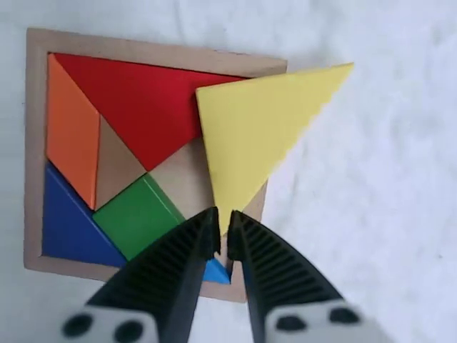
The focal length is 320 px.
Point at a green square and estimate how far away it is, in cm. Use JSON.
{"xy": [139, 215], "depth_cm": 16.1}
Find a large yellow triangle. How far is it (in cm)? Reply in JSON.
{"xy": [257, 136], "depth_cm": 14.9}
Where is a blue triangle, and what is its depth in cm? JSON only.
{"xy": [68, 222], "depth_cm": 16.3}
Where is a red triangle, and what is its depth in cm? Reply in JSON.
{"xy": [143, 100], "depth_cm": 15.3}
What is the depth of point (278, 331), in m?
0.072
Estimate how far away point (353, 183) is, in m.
0.165
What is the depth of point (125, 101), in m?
0.153
